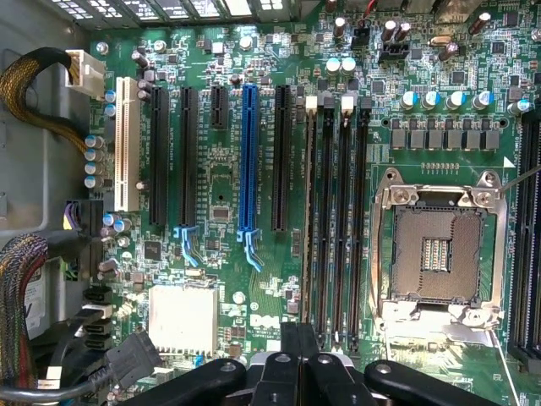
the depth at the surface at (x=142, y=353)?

About 7.3 inches from the camera.

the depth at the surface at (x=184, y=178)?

About 8.5 inches from the camera.

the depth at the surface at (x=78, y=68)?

About 8.0 inches from the camera.

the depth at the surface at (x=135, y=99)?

About 8.5 inches from the camera.

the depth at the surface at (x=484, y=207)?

About 7.6 inches from the camera.

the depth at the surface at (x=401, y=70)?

About 7.9 inches from the camera.

